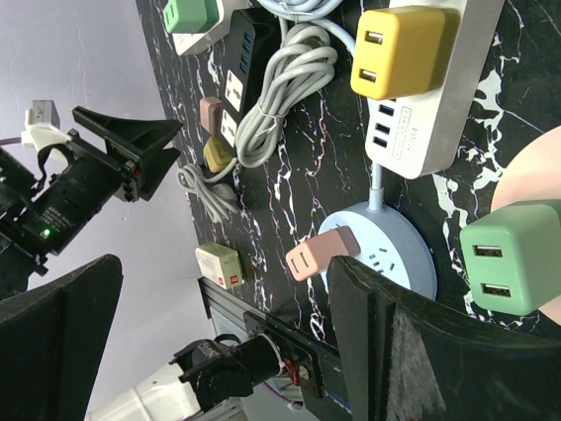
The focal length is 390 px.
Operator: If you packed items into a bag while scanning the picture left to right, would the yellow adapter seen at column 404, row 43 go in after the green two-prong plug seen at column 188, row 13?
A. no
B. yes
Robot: B
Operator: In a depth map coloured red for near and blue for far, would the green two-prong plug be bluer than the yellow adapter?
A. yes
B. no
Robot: A
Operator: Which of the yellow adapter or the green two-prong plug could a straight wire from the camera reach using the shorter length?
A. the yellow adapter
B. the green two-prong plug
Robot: A
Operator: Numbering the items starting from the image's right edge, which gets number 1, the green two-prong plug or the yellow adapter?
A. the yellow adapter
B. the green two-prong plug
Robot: A
